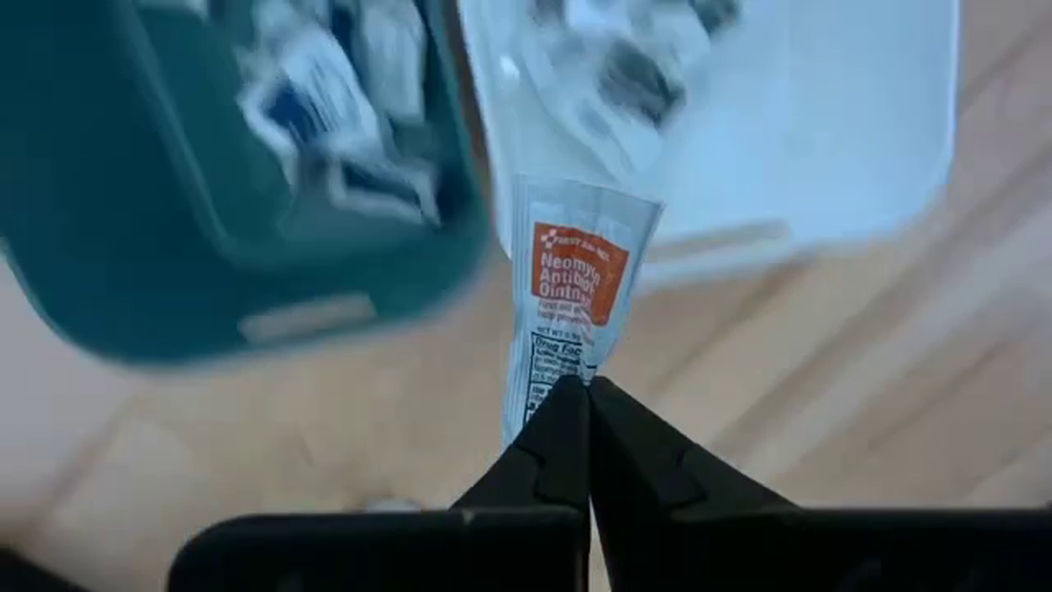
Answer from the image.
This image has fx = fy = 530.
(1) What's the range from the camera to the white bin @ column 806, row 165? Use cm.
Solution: approximately 23 cm
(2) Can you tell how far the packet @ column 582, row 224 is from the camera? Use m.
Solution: approximately 0.10 m
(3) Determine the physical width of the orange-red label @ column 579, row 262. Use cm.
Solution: approximately 2 cm
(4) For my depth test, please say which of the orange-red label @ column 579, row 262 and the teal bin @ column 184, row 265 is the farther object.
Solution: the teal bin
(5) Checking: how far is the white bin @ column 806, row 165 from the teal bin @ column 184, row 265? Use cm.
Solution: approximately 27 cm
